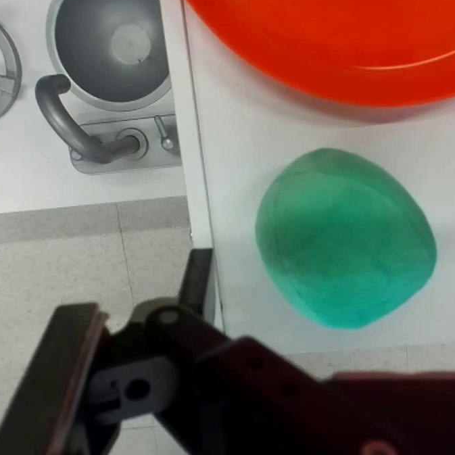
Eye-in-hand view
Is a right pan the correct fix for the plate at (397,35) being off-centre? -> Yes
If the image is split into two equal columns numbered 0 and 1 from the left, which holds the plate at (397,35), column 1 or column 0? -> Column 1
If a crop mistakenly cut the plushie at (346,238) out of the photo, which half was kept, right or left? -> Left
